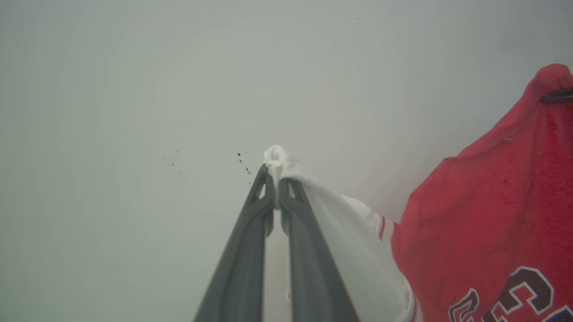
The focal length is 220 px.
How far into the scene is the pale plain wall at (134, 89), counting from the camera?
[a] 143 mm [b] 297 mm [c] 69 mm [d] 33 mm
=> [b]
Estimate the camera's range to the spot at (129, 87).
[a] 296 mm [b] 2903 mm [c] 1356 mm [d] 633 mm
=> [a]
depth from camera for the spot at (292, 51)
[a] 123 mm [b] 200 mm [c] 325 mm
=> [c]
